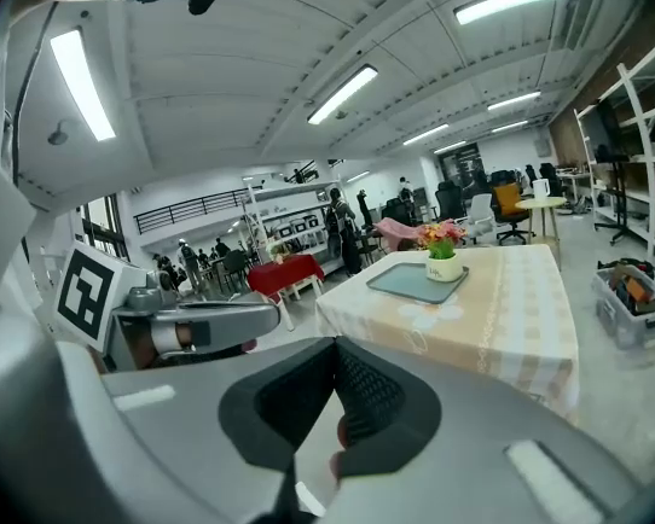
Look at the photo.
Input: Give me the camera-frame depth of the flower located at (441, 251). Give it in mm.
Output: 514 millimetres
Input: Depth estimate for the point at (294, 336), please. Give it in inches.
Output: 74 inches
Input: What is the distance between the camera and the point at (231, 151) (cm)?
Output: 266 centimetres
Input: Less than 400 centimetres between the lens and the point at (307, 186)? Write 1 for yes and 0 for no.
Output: 1
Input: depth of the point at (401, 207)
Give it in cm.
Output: 312 centimetres
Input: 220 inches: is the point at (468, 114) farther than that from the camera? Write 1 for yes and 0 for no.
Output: 0
